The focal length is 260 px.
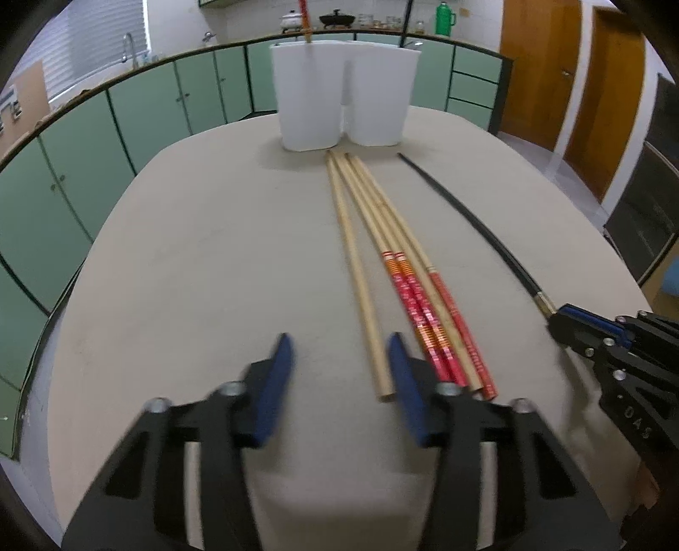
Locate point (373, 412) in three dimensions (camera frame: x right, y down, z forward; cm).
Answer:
(1.4, 5.9, 10.3)

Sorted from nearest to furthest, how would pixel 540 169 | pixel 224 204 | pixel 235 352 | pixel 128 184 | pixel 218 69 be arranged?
pixel 235 352
pixel 224 204
pixel 128 184
pixel 218 69
pixel 540 169

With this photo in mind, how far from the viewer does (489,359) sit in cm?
11.5

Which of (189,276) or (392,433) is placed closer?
(392,433)

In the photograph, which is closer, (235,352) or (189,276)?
(235,352)

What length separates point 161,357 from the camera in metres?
0.116

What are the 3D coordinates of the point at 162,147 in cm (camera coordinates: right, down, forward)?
(-104.7, -76.7, 111.8)

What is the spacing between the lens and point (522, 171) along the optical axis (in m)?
0.254

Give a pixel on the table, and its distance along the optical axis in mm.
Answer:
[191, 254], 165 mm

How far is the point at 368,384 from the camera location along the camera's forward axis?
0.365ft

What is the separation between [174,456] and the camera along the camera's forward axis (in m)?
0.053

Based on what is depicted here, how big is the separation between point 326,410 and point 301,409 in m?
0.011

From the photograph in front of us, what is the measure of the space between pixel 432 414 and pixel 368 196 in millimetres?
166

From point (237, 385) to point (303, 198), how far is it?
15.7 centimetres

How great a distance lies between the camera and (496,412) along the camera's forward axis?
0.068m

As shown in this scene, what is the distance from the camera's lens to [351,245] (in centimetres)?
16.5

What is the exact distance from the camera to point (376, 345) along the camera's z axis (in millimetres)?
122

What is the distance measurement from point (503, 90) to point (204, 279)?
2.231 m
